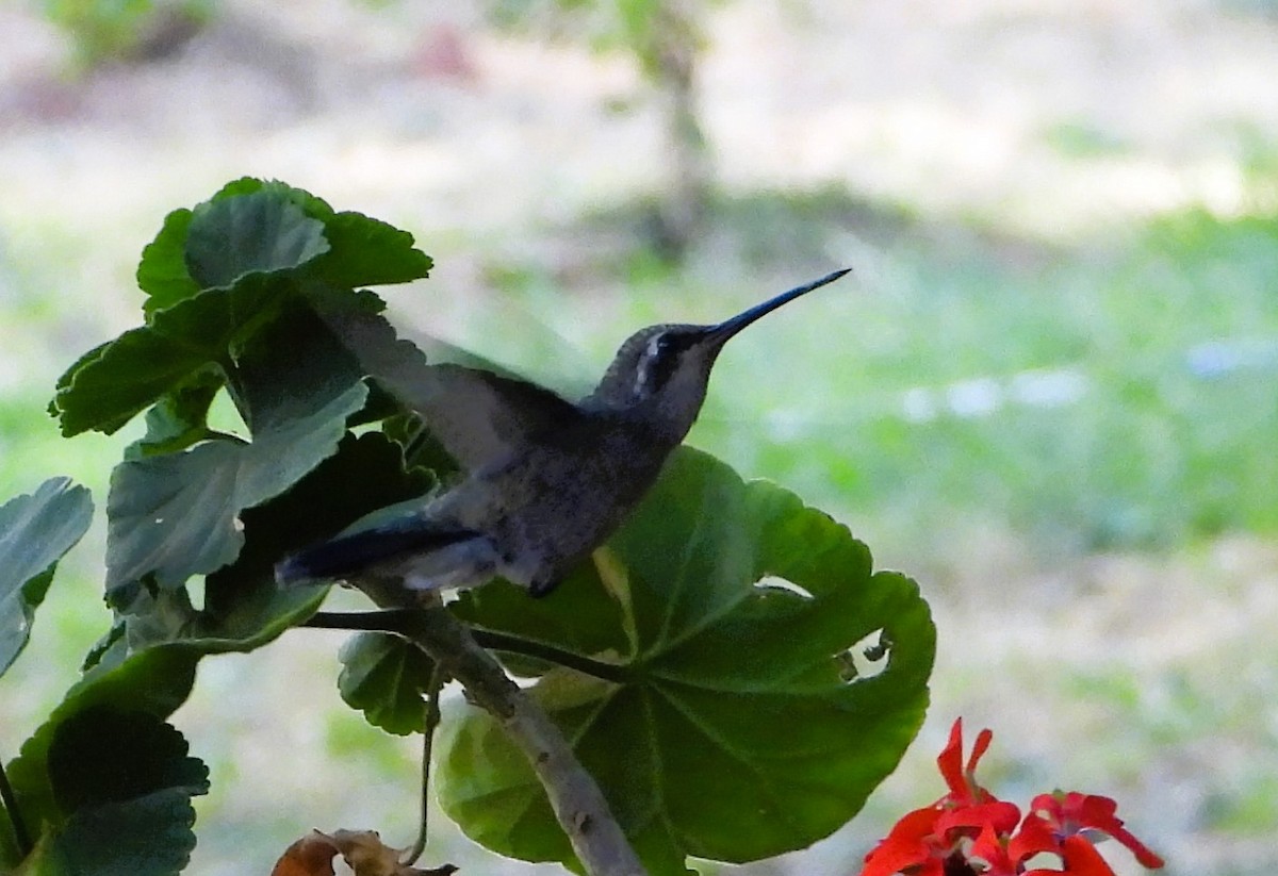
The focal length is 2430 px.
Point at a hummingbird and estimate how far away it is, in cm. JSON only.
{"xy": [536, 467], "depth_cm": 38.7}
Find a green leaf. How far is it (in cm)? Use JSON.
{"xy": [231, 472], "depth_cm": 34.2}
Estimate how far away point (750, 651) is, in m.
0.39
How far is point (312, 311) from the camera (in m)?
0.35
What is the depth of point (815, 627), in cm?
38.7
